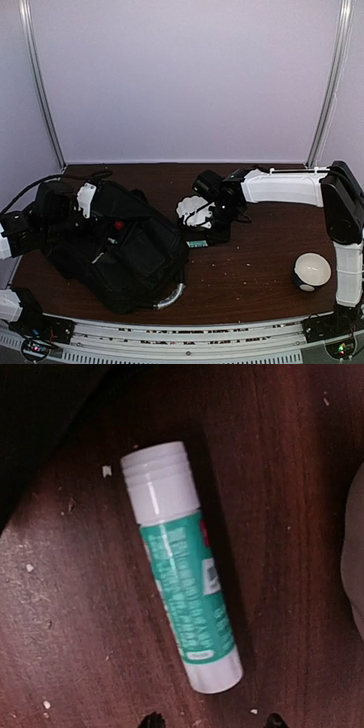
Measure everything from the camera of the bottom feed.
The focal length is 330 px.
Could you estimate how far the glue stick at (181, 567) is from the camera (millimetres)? 95
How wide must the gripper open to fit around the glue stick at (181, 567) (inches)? 0.7
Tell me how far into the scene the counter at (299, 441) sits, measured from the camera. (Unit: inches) 4.3
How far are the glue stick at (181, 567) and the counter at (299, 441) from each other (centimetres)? 6.2
